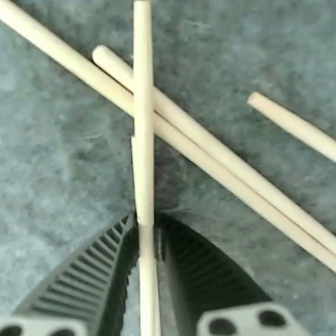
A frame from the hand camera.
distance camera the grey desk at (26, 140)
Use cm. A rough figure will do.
11 cm
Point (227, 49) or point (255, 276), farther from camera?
point (255, 276)
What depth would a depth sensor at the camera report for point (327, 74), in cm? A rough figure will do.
10 cm
